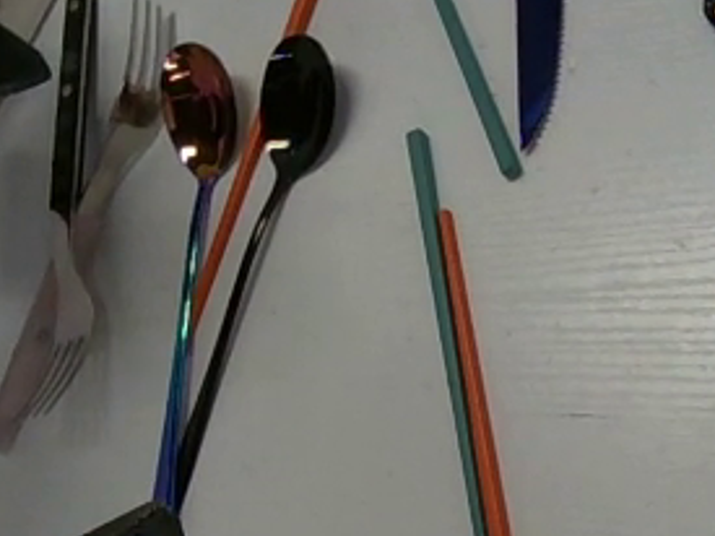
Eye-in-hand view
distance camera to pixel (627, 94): 36.1 cm
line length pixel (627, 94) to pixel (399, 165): 9.3 cm
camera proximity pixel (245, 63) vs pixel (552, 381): pixel (552, 381)
